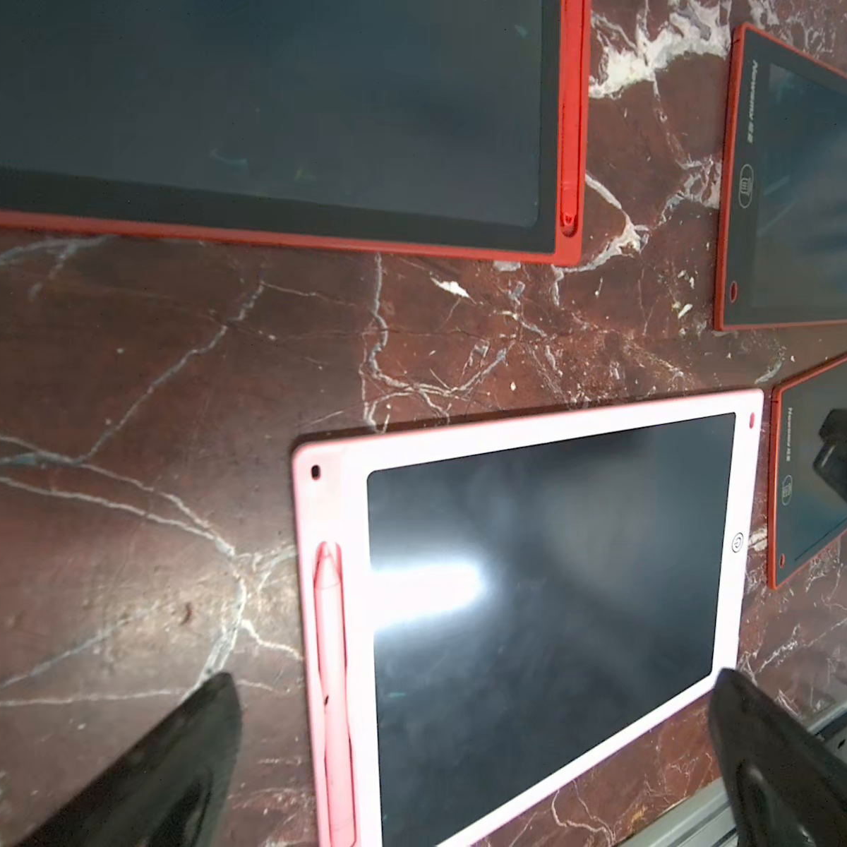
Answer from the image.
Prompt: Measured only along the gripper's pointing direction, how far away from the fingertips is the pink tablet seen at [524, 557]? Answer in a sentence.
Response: That'd be 0.104 m.

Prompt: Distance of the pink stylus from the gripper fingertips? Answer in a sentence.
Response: I estimate 0.087 m.

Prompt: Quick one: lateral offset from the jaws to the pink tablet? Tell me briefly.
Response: Approximately 0.023 m right.

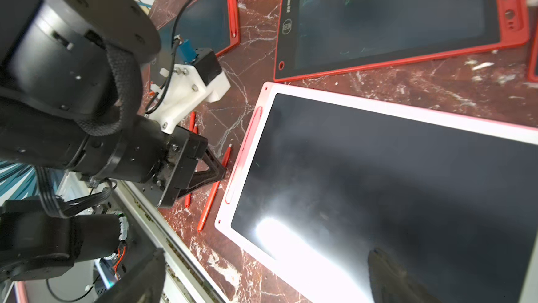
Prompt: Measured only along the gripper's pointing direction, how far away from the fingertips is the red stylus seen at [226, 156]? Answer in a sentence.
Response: That'd be 0.182 m.

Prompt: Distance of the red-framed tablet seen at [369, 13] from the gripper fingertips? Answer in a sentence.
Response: I estimate 0.251 m.

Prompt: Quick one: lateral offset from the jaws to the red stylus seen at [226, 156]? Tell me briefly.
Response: Approximately 0.055 m left.

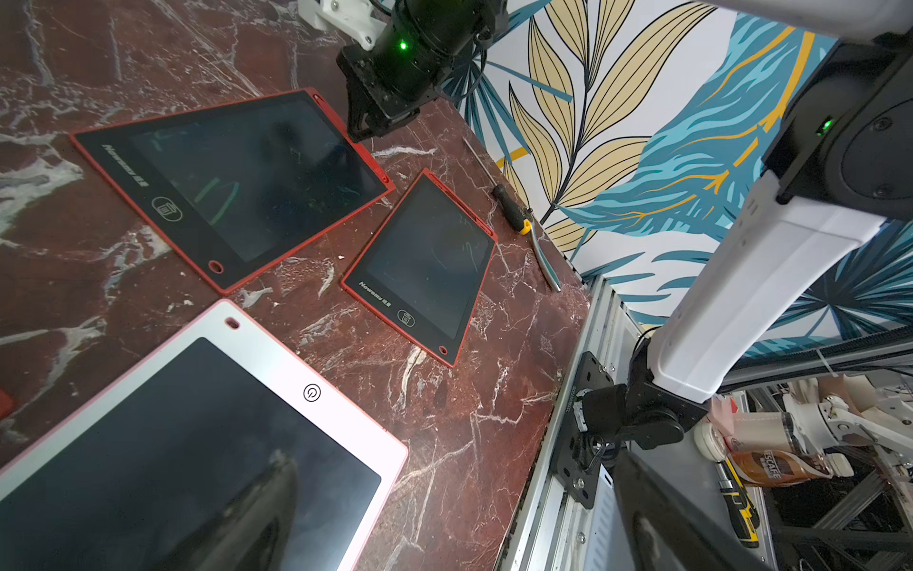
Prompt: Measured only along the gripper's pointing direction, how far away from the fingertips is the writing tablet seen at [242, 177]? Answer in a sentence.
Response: That'd be 0.233 m.

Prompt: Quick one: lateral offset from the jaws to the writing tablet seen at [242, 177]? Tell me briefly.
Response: Approximately 0.190 m left.

